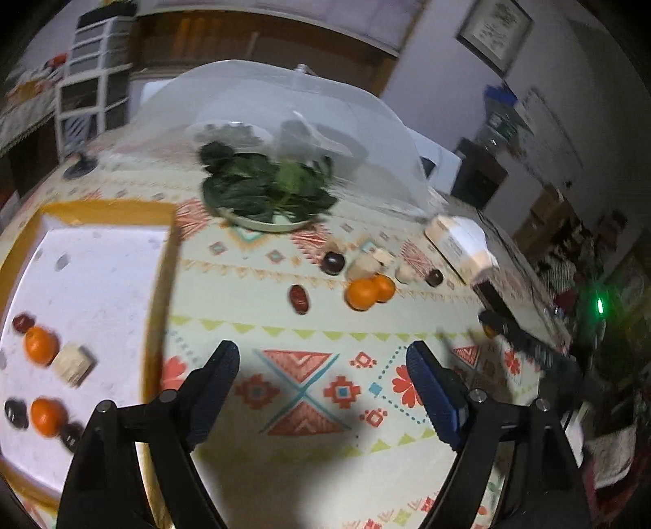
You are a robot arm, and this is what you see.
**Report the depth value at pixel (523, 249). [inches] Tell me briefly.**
About 83.5 inches.

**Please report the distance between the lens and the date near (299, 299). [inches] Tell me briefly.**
The depth is 9.9 inches.

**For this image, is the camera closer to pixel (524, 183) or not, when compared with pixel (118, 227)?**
Nope.

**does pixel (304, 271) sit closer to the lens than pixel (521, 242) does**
Yep.

